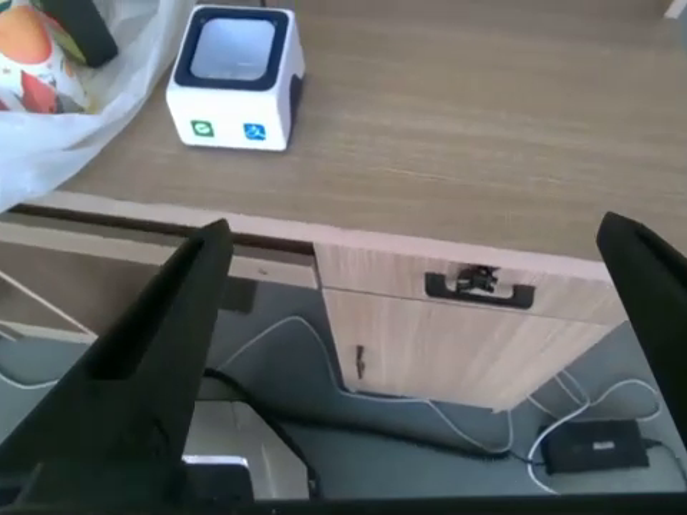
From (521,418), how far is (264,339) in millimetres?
591

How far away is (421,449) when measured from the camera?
3.108 feet

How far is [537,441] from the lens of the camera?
0.949m

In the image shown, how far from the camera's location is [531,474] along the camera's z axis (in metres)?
0.918

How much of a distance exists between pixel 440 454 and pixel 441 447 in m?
0.014

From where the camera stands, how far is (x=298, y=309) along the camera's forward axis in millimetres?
1111

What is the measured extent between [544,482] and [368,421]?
0.376 metres

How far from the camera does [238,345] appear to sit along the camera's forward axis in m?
1.074

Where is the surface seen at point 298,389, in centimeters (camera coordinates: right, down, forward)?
(-9.6, 28.4, 101.5)

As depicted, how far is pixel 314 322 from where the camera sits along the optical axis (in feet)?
3.594

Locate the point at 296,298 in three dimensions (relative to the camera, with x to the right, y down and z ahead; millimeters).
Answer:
(-110, 98, 1135)

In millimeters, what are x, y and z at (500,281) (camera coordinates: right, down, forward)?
(138, 21, 404)

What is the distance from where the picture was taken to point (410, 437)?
957 mm

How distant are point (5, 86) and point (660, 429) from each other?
4.024ft

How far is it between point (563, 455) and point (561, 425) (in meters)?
0.062

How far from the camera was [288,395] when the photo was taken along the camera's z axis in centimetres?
100.9

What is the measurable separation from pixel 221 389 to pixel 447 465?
1.632 feet

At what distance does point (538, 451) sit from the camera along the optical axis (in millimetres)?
942
